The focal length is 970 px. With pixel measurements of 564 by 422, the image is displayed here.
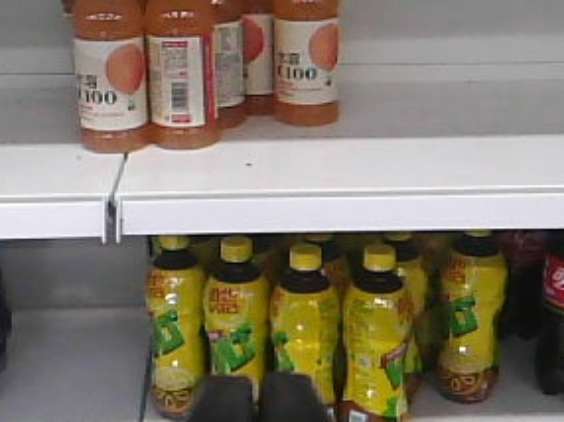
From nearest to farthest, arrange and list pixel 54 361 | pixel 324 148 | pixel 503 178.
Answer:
pixel 503 178, pixel 324 148, pixel 54 361

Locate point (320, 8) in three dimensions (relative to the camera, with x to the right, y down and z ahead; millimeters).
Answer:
(36, -191, 923)

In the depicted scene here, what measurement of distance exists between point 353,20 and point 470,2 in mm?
129

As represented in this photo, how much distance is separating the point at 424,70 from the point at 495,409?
38.0cm

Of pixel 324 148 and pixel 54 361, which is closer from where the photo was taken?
pixel 324 148

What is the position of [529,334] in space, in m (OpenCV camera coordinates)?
(0.278, 0.139, 1.113)

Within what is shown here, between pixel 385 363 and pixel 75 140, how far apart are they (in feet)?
1.18

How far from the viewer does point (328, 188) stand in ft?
2.64

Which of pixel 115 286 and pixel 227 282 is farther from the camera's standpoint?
pixel 115 286

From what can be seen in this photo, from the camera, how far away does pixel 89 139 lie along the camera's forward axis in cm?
89.0

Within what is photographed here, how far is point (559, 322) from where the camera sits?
3.310ft

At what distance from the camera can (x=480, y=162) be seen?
86.0 centimetres

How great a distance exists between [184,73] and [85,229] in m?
0.17

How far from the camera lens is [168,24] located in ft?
2.80

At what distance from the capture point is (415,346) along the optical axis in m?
0.98

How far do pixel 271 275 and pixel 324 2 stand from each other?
265 millimetres

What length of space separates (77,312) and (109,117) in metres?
0.41

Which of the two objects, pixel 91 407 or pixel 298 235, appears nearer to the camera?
pixel 298 235

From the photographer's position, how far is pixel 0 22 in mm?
1074

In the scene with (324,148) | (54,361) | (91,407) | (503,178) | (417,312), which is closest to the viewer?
(503,178)

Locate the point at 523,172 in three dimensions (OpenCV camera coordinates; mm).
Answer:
(204, -32, 833)

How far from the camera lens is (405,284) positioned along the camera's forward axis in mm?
920

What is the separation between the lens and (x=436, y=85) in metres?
1.09
